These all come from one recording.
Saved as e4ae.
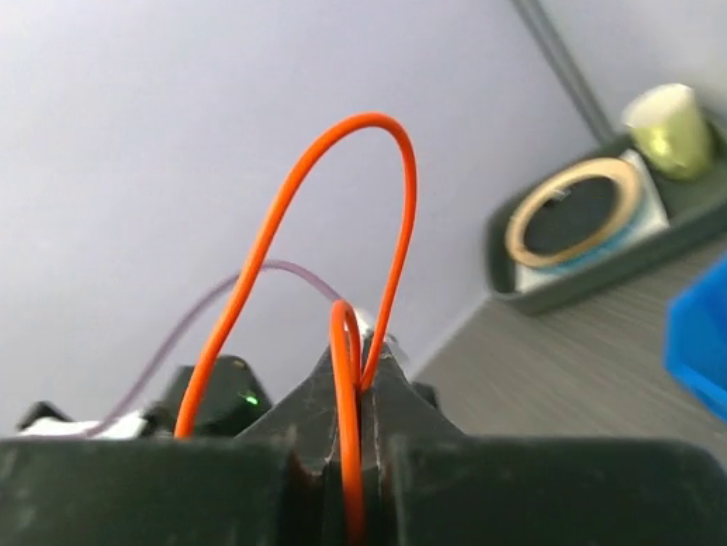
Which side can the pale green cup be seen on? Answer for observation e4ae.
Right.
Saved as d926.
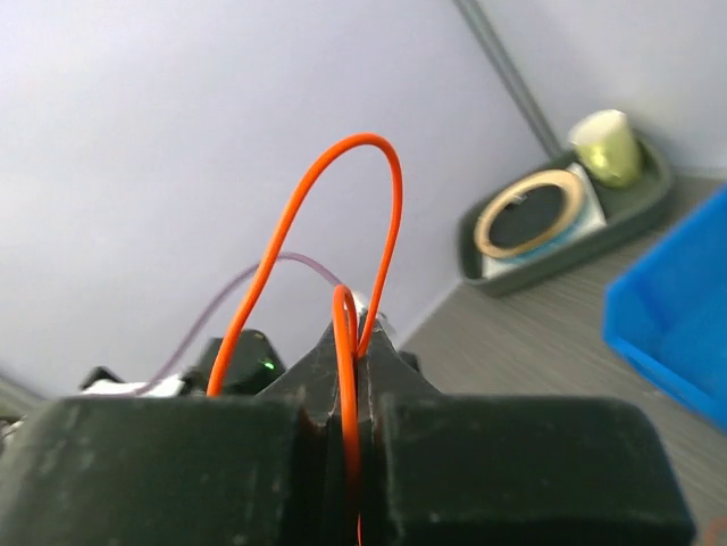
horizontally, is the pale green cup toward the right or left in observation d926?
Right.
